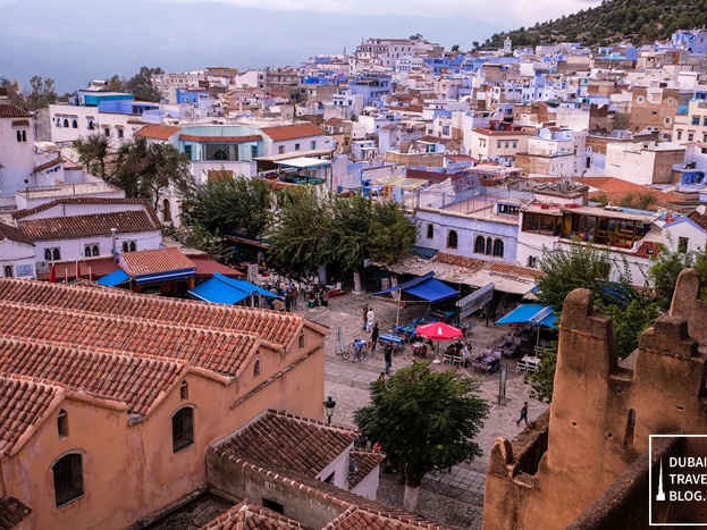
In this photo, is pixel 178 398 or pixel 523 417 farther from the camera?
pixel 523 417

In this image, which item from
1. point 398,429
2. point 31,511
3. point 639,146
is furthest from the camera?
point 639,146

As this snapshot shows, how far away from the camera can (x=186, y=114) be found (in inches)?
2891

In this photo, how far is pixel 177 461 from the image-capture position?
1377 centimetres

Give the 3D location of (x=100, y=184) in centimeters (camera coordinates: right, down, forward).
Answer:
(-1334, -425, 3980)

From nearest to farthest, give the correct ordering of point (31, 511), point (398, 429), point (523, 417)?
1. point (31, 511)
2. point (398, 429)
3. point (523, 417)

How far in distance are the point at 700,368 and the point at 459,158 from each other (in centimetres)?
4835

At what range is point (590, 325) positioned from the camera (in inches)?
365

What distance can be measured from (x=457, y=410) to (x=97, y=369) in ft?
27.7

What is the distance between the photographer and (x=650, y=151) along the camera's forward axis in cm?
5098

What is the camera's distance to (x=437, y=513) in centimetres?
1828

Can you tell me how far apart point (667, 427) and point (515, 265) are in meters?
24.0

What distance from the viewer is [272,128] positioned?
172 ft

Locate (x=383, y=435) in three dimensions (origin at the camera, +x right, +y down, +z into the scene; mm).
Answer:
(704, 4067, 18100)

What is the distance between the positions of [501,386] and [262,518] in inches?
556

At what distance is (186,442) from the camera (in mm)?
13928

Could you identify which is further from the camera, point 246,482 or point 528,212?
point 528,212

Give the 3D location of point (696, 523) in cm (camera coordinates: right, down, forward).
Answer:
(393, 297, 872)

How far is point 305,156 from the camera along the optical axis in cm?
5051

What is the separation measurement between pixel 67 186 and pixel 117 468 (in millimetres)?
29144

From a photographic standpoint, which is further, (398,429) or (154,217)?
(154,217)

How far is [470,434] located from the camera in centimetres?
1801

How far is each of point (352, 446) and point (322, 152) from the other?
1491 inches
